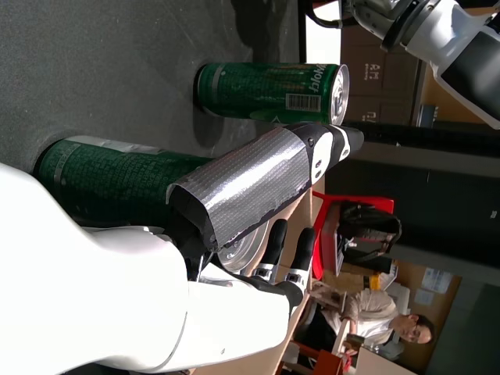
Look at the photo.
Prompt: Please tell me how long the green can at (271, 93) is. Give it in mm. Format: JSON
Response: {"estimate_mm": 131}

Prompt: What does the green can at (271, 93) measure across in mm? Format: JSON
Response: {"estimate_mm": 47}

